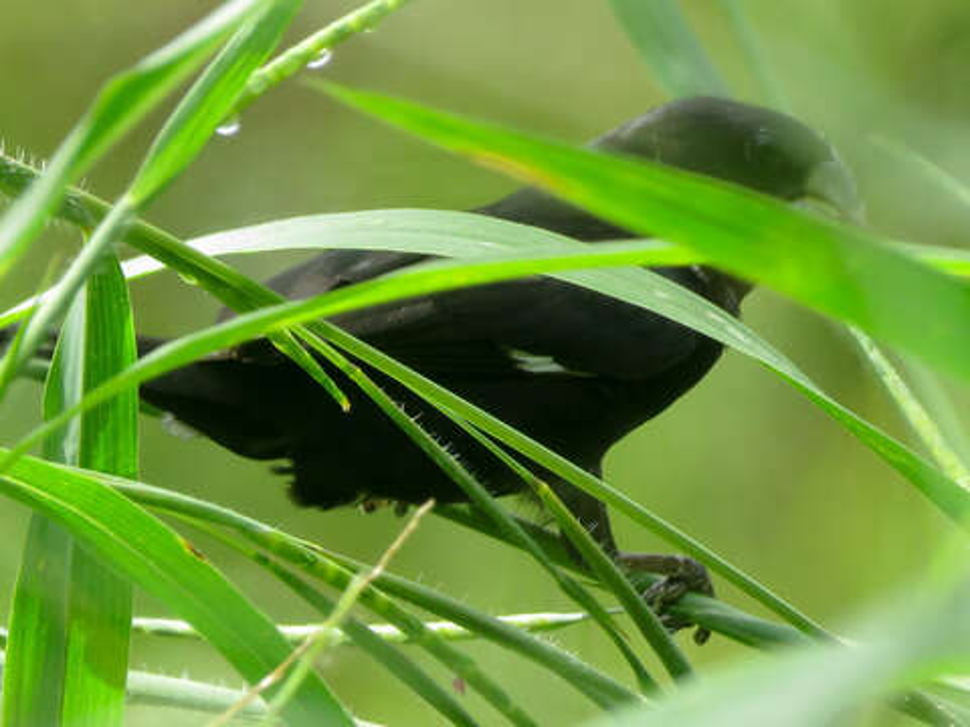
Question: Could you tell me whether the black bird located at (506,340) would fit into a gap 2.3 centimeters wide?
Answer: no

